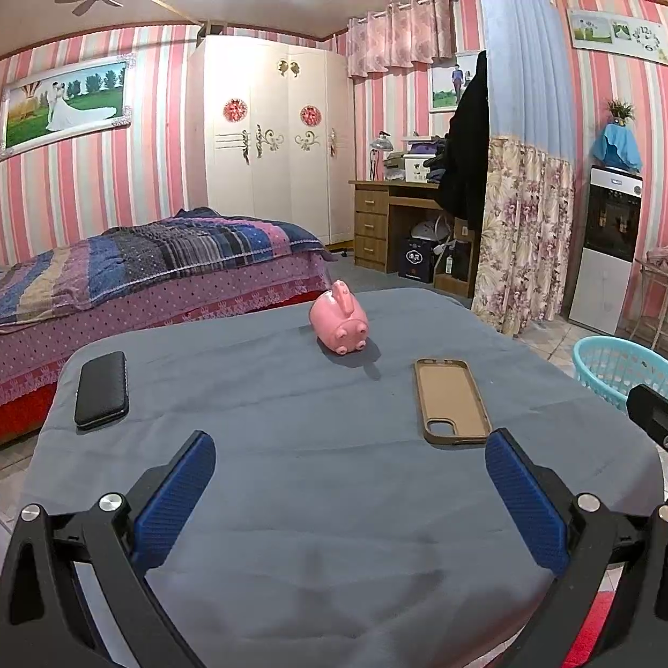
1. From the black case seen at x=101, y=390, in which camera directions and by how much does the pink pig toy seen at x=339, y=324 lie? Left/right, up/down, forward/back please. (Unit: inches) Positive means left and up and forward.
(-12.5, 3.4, 3.8)
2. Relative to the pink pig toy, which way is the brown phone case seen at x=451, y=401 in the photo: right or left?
right
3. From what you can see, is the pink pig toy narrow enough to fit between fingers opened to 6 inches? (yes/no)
Yes.
